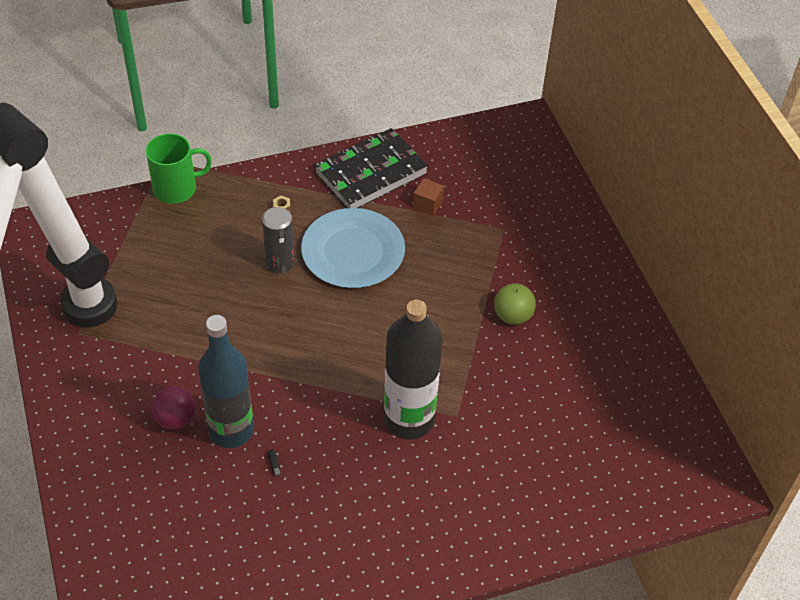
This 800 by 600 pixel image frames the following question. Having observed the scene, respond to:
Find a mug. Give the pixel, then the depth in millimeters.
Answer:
(173,167), 2366 millimeters

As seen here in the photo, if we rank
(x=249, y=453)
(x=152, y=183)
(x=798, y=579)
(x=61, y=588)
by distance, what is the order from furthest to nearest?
(x=798, y=579), (x=152, y=183), (x=249, y=453), (x=61, y=588)

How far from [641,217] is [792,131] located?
1.784 ft

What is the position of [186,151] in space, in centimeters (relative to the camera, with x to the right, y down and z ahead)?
(-41.0, -28.5, 242.6)

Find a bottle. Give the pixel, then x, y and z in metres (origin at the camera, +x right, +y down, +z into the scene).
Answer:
(412,373), at (0.020, 0.115, 1.979)

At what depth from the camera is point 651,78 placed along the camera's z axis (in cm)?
214.8

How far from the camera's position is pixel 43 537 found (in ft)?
9.150

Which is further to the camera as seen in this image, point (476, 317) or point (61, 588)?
point (476, 317)

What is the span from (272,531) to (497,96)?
1989mm

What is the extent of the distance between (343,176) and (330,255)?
18.8 cm

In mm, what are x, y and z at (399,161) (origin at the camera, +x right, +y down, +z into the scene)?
(-1, -274, 2499)

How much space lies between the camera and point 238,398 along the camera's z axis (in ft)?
6.595

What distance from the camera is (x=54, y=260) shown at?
2158 mm

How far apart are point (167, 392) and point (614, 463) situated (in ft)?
2.479

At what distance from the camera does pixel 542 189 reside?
8.188 ft

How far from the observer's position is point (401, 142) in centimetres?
253.1

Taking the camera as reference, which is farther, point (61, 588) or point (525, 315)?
point (525, 315)

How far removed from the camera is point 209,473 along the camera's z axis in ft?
6.838

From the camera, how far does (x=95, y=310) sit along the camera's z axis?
2237 mm
